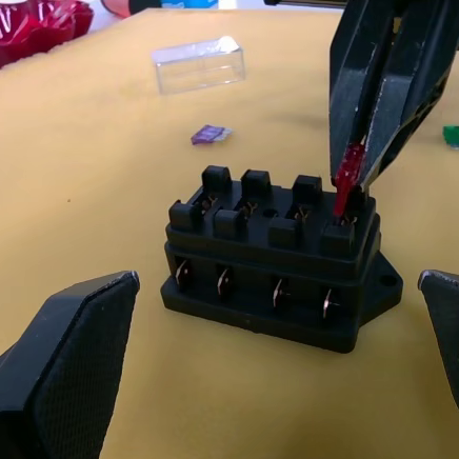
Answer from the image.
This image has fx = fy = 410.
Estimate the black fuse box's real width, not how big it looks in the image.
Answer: 5.1 centimeters.
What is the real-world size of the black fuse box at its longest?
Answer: 7.7 centimeters.
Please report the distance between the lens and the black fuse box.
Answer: 12.5 centimeters.
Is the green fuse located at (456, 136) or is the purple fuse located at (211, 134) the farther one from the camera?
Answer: The purple fuse.
